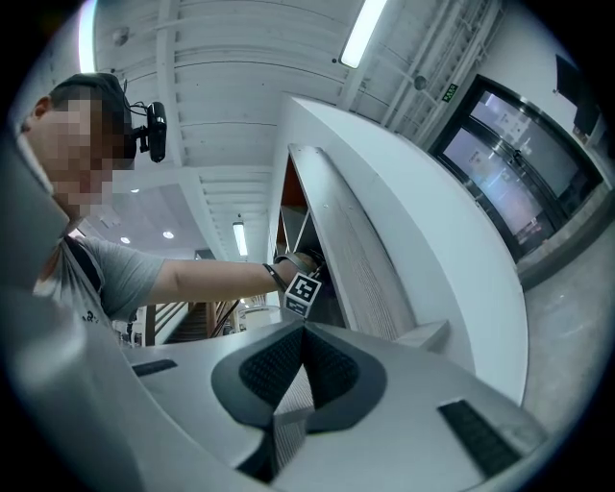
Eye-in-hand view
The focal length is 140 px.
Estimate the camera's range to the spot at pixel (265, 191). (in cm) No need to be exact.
257 cm

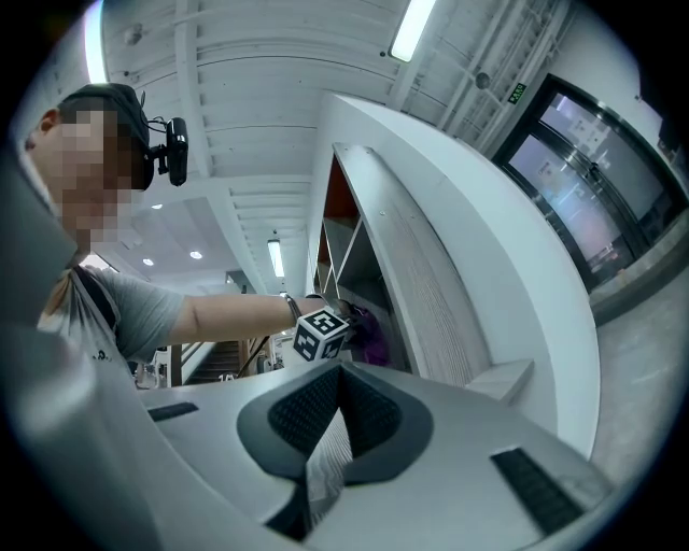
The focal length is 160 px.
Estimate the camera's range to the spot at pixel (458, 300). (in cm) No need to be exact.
21 cm

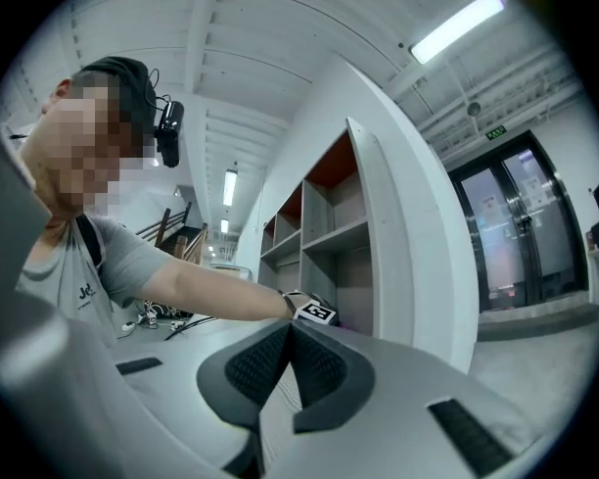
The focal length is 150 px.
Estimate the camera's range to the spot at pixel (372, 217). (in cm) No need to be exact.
24 cm

